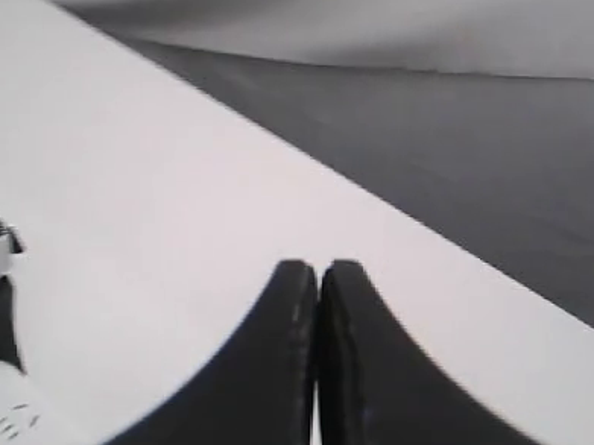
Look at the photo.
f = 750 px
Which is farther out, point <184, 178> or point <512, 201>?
point <512, 201>
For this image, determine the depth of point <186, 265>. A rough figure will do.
63 cm
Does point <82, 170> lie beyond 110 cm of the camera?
no
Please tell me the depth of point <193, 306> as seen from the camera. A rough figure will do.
60 cm
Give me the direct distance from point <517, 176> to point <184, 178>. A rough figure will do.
46 cm
